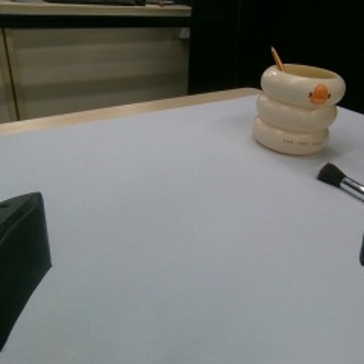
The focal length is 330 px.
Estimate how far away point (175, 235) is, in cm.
27.5
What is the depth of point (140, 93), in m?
1.79
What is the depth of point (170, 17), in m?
1.26
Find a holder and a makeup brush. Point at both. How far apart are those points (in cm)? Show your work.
Holder: at (299, 108), depth ≈ 39.5 cm
Makeup brush: at (342, 182), depth ≈ 36.0 cm
Offset across the image ≈ 9.5 cm
Depth offset = 39.5 - 36.0 = 3.5 cm
Straight-line distance = √(offset across the image² + depth offset²) = √(9.5² + 3.5²) = 10.1 cm
